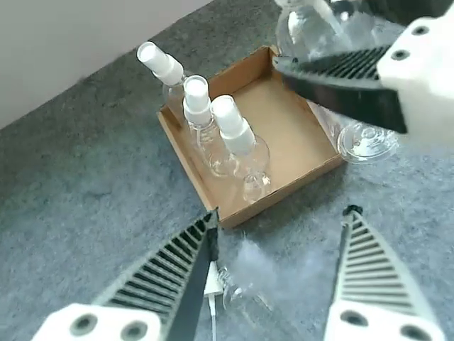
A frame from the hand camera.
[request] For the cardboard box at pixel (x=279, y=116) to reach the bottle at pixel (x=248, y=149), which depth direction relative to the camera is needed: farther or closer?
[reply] closer
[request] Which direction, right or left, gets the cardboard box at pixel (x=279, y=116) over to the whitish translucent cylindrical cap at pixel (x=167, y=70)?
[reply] left
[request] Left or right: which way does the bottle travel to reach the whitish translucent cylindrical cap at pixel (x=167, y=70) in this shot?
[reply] left
